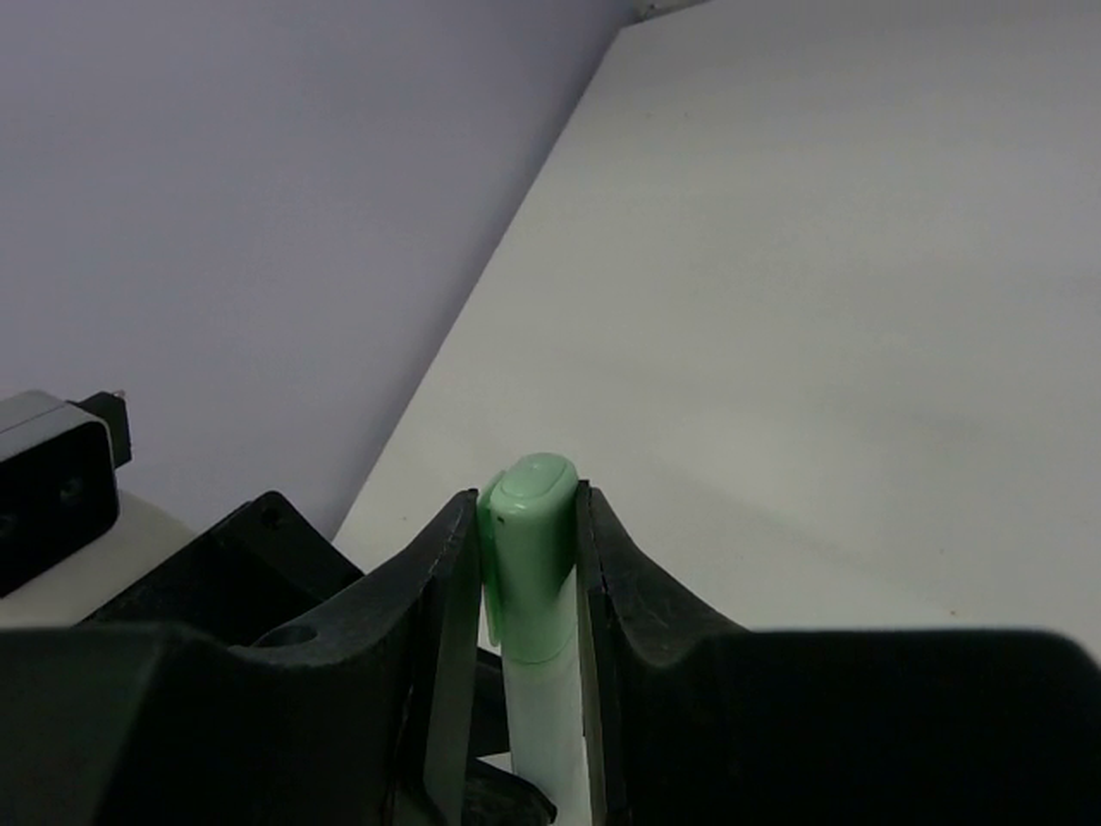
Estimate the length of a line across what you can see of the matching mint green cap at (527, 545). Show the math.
Actual size ~ 4.4 cm
Opposite edges: (526, 661), (528, 456)
Apparent size = sqrt((528 - 526)**2 + (661 - 456)**2) = 205 px
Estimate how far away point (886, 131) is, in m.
0.408
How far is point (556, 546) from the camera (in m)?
0.134
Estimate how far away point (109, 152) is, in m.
0.528
